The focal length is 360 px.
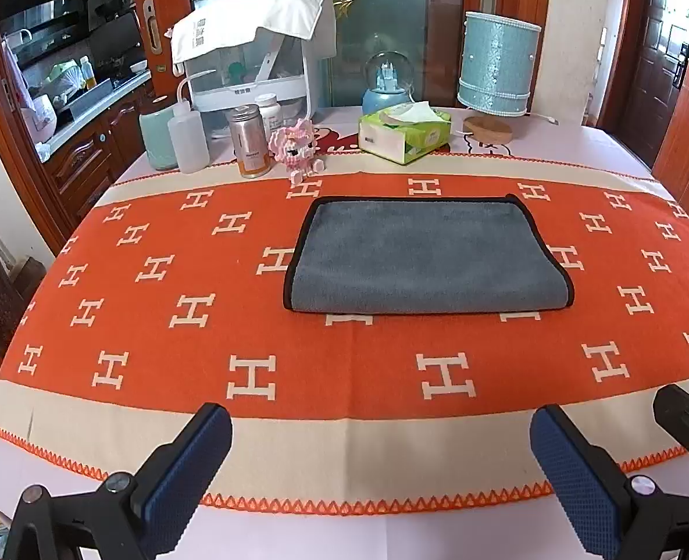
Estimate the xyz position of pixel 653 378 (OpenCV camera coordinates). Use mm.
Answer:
(320, 98, 259)

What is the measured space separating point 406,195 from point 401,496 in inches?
14.99

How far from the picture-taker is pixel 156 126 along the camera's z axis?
549mm

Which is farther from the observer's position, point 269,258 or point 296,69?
point 296,69

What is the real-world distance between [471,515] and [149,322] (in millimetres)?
373

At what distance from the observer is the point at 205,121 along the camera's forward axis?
25.97 inches

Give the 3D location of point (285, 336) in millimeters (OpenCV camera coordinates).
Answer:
(-57, 54, 338)

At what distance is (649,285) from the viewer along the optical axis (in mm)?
344

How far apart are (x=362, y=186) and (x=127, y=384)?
39.9 centimetres

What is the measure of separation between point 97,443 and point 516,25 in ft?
2.60

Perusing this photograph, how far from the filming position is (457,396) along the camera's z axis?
0.28 metres

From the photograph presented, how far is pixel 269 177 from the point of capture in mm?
548

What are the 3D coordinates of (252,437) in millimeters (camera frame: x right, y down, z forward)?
(-79, 129, 270)

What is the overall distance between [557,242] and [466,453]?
30.6 cm

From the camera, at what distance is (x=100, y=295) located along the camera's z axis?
40.0 cm

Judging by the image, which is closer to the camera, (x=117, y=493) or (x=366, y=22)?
(x=117, y=493)

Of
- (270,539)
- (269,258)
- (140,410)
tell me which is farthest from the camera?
(269,258)

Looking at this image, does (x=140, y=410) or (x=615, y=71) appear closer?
(x=140, y=410)

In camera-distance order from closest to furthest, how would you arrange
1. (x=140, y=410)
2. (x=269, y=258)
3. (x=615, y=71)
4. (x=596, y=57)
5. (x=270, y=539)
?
1. (x=270, y=539)
2. (x=140, y=410)
3. (x=269, y=258)
4. (x=596, y=57)
5. (x=615, y=71)

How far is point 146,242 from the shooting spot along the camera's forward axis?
46.4 cm

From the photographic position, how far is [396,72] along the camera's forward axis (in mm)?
602

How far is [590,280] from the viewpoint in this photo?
0.36 m

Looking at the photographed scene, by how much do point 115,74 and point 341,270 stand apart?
6.850 feet
